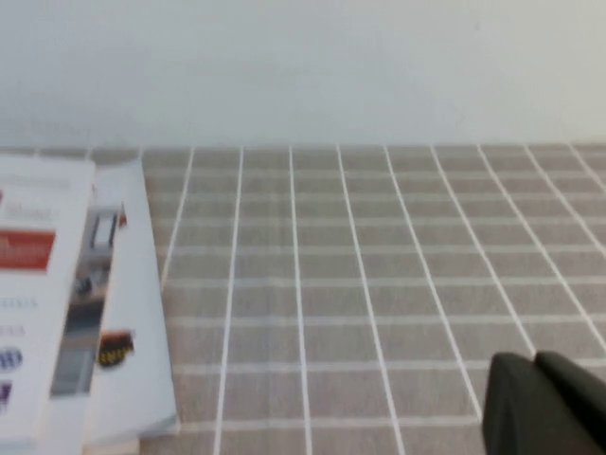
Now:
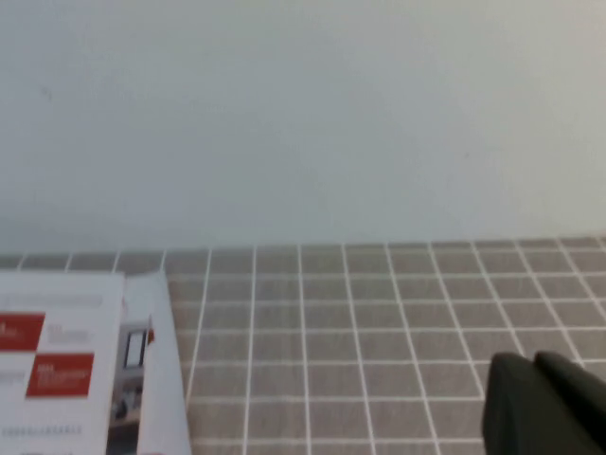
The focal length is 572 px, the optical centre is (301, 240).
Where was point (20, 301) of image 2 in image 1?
out of view
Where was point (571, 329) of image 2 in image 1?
[592, 225]
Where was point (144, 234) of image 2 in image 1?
[119, 131]
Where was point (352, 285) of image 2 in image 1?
[349, 184]
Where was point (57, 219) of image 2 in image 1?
[22, 109]
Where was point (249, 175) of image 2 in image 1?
[235, 58]
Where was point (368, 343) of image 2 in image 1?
[367, 235]
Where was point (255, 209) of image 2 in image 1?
[242, 101]
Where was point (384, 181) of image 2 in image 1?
[386, 69]
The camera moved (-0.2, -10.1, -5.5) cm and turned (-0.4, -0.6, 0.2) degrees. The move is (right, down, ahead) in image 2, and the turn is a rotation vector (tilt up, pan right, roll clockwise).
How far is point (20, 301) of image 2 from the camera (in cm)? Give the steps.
Match in image 1: out of view, so can't triangulate
Estimated depth ≈ 50.2 cm
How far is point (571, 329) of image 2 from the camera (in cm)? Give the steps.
Match in image 1: (592, 225)
Lens distortion: small
With the camera's turn undone = (592, 225) rotated by (0.4, 0.6, -0.2) degrees = (600, 220)
Parallax in y = 220 − 329 = -109 px
Pixels from centre = 220 − 240 = -20 px
Depth = (focal length × move down − pixels from centre × move ahead) / parallax = (572 × (-10.1) − (-20) × (-5.5)) / (-109) = (-5777.2 − 110) / (-109) = -5887.2 / (-109) = 54.0 cm
